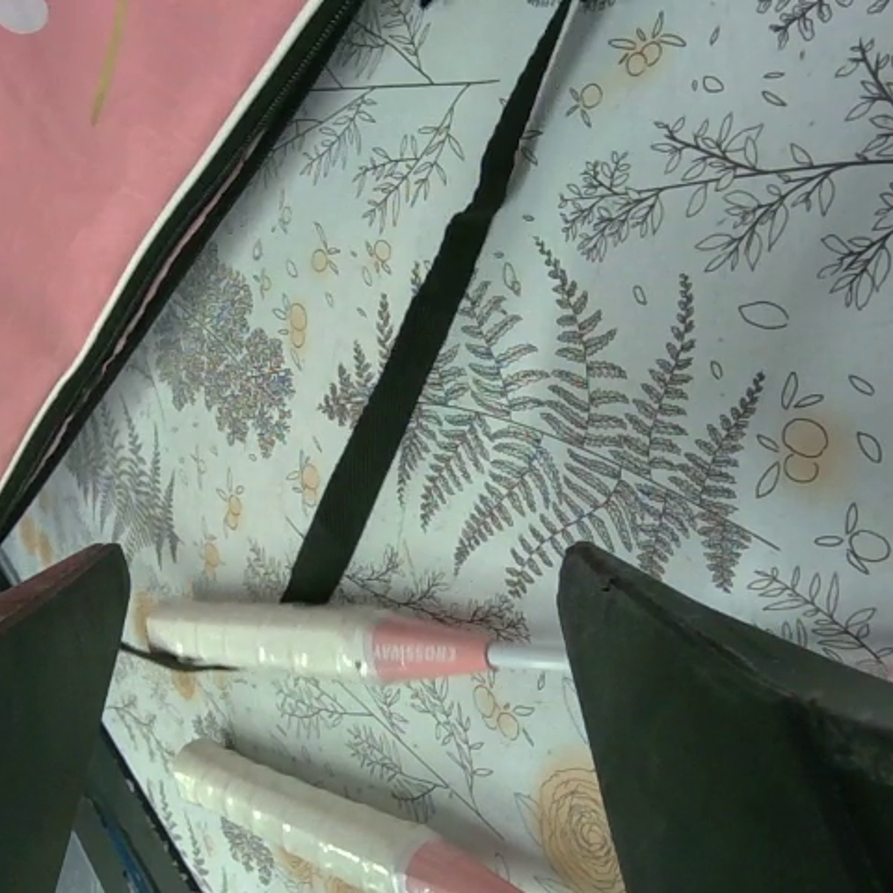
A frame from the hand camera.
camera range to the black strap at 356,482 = 28.3 cm
